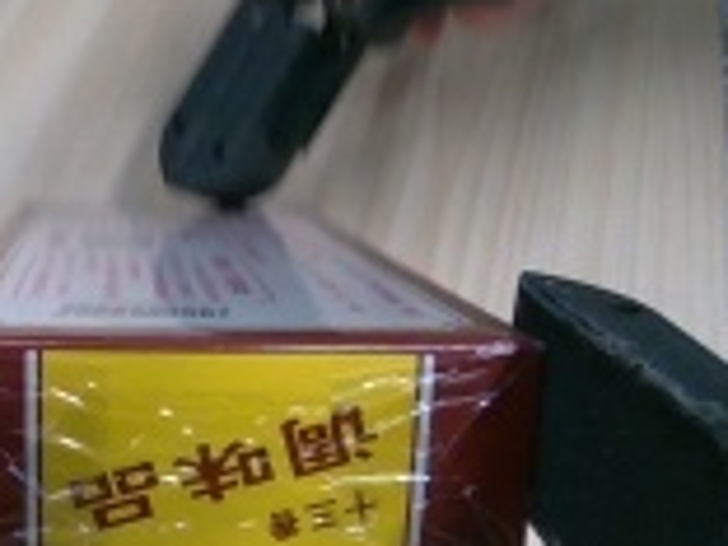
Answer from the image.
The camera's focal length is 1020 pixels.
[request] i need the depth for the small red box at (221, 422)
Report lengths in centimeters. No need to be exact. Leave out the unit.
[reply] 8
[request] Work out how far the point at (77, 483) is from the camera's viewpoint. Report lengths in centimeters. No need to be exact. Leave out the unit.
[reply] 8
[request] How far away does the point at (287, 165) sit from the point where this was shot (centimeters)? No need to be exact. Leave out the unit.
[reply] 19
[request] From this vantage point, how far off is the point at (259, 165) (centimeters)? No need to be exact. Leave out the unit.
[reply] 19
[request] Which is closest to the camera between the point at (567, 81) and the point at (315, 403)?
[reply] point at (315, 403)
